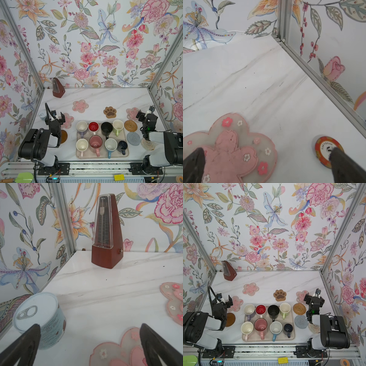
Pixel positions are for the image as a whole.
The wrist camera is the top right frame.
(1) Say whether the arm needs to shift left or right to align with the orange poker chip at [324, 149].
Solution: Right.
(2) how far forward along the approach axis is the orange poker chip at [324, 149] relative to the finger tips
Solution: 6.0 centimetres.
